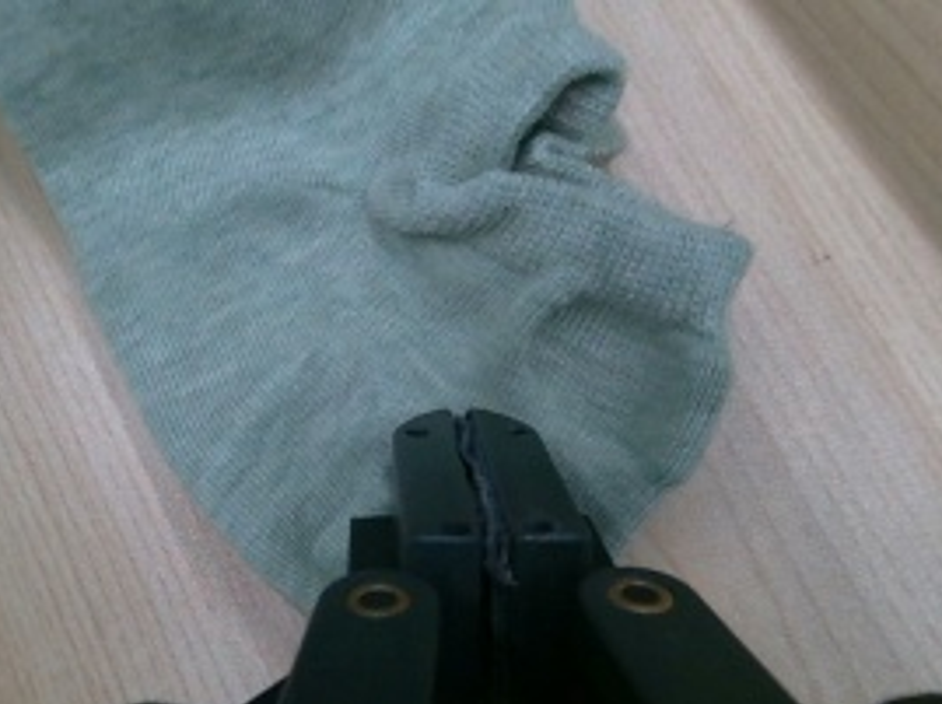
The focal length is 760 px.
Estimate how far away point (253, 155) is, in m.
0.110
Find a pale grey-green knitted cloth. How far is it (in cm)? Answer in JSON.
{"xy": [372, 257], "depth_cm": 10.8}
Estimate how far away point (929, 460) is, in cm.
11.1
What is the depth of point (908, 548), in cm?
10.9
